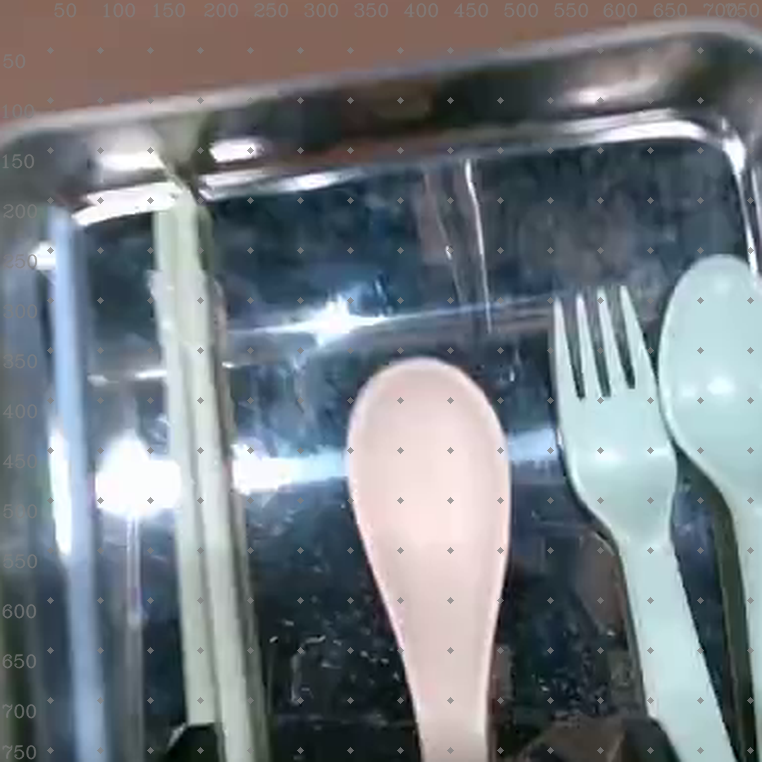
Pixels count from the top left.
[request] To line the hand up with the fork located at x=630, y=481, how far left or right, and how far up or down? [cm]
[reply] right 4.5 cm / up 4.8 cm
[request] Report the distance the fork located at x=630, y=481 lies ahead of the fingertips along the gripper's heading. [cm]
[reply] 2.7 cm
